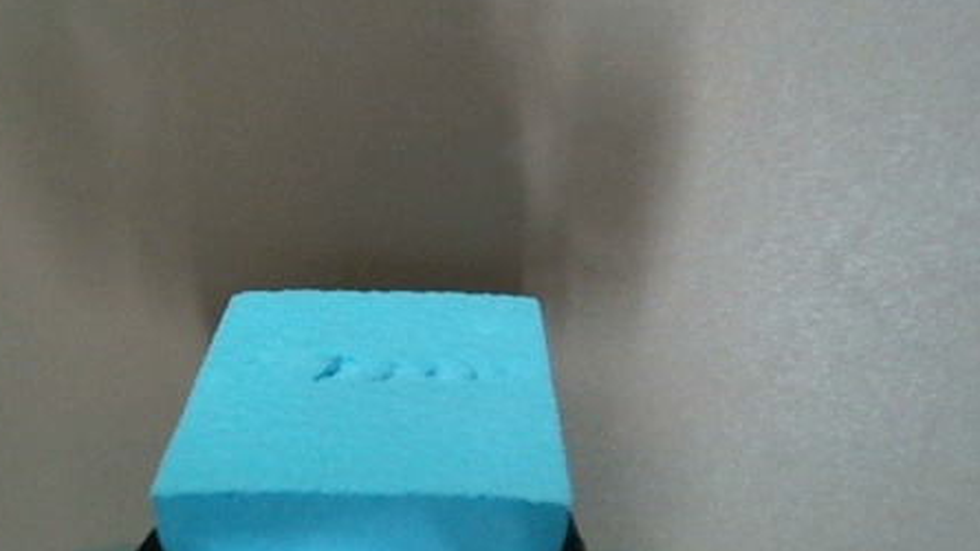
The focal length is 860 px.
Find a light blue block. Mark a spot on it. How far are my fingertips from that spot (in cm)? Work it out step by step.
Where the fingertips would meet: pixel (378, 535), depth ≈ 16.4 cm
Light blue block: pixel (364, 499), depth ≈ 11.5 cm
Ahead = object depth − fingertip depth = 11.5 − 16.4 = -4.9 cm
Right of the fingertips ≈ 0.1 cm
Down from the fingertips ≈ -2.4 cm
Straight-line distance = √(ahead² + right² + down²) = √((-4.9)² + 0.1² + (-2.4)²) = 5.5 cm
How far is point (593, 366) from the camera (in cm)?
17.7
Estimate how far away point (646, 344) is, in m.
0.173
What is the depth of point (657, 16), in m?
0.154
